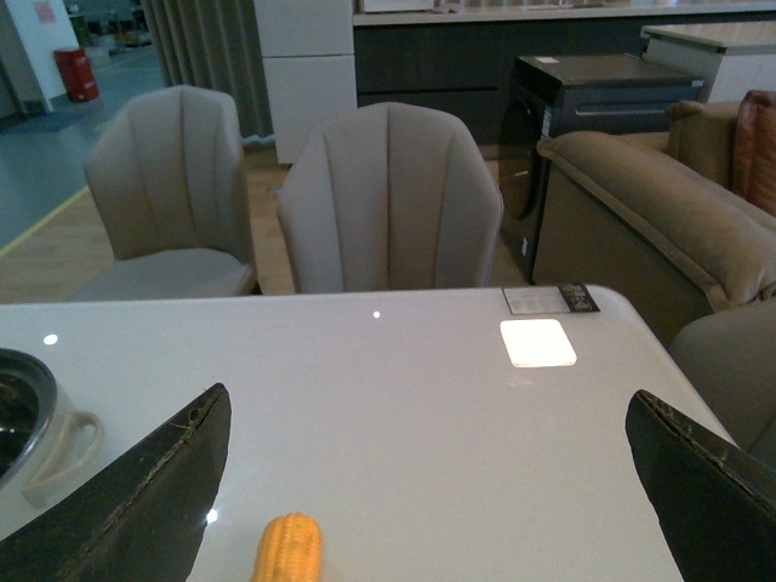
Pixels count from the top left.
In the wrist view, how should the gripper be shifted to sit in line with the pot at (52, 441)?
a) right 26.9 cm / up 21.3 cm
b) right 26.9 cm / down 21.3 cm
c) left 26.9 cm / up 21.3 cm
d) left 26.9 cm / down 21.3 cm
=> d)
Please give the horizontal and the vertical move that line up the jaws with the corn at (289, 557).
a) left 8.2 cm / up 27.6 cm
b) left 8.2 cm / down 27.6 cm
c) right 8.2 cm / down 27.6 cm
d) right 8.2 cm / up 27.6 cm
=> b)
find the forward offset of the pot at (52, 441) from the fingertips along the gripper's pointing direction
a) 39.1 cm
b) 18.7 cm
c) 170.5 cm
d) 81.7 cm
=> b)
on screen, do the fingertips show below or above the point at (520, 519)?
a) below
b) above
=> b)
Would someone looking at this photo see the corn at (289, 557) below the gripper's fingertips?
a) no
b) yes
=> b)
